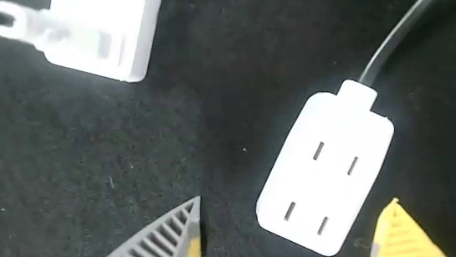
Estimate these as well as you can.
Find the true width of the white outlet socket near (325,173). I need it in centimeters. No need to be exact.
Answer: 3 centimeters.
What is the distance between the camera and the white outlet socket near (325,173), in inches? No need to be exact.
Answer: 5 inches.
